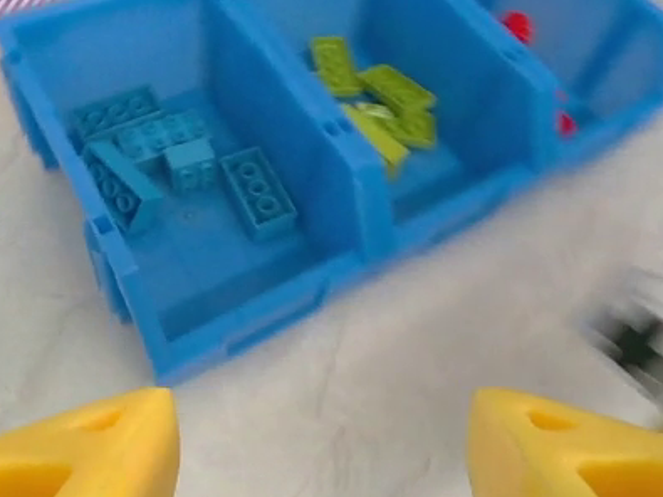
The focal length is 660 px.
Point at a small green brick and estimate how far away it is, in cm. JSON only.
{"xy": [381, 79], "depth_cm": 55.7}
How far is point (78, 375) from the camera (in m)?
0.40
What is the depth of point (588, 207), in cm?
53.5
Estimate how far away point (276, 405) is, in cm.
40.4
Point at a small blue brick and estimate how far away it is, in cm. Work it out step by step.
Position in the image: (266, 209)
Endpoints: (237, 152), (278, 234)
Size in the image = √((278 - 237)² + (234 - 152)²) = 92 px
Actual size ≈ 6.9 cm
Distance = focal length · actual size / size in the image = 660 · 6.9 / 92 = 49.5 cm
